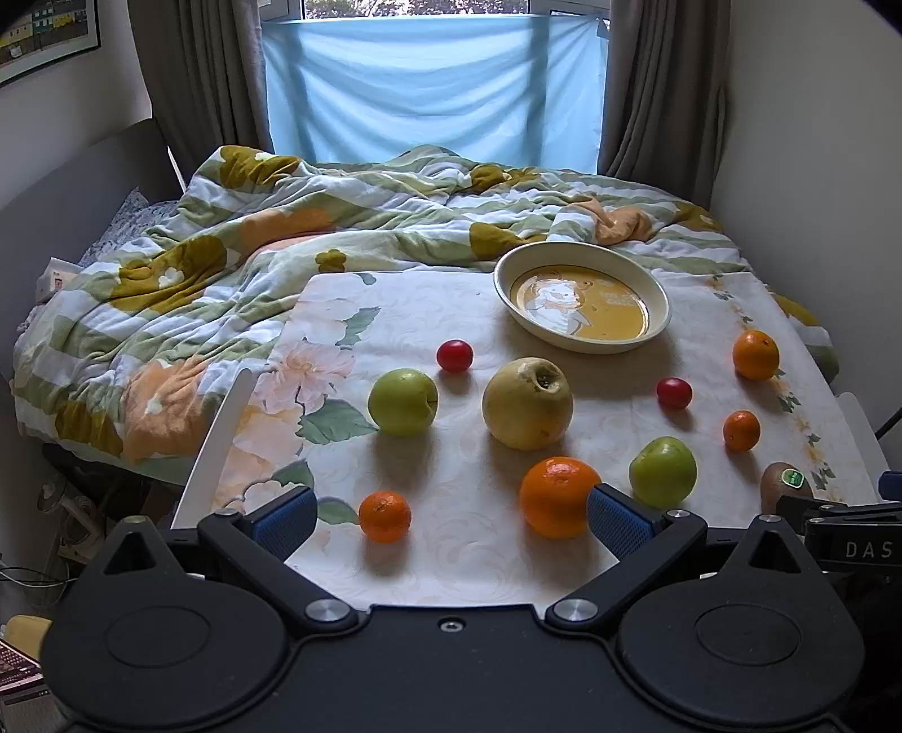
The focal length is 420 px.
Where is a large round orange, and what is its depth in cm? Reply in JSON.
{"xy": [558, 497], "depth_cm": 24.8}
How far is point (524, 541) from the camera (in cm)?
27.0
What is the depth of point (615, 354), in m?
0.391
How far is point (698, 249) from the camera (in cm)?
88.1
